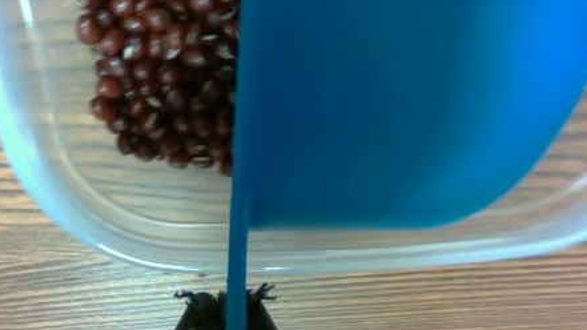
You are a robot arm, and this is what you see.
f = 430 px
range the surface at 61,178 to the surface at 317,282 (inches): 4.9
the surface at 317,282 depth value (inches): 8.3
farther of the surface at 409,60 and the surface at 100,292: surface at 100,292
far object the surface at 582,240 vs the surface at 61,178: surface at 582,240
